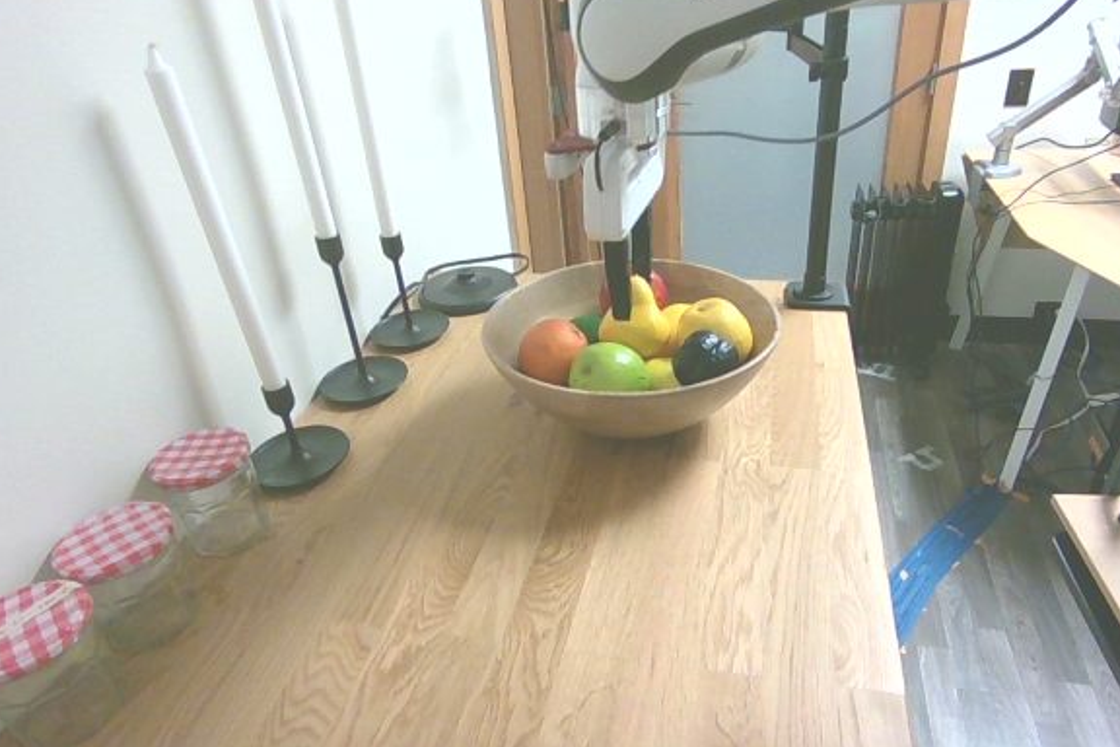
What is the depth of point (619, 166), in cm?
65.7
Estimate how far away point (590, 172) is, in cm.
66.3
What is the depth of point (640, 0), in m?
0.531
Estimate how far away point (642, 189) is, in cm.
74.1
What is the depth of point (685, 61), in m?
0.540
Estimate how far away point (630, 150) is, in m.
0.689
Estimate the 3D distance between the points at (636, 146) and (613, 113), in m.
0.040
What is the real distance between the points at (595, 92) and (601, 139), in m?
0.059
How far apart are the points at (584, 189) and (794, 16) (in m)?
0.235
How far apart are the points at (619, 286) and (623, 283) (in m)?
0.007
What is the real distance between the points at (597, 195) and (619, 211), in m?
0.023
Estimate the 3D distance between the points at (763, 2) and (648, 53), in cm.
8.6
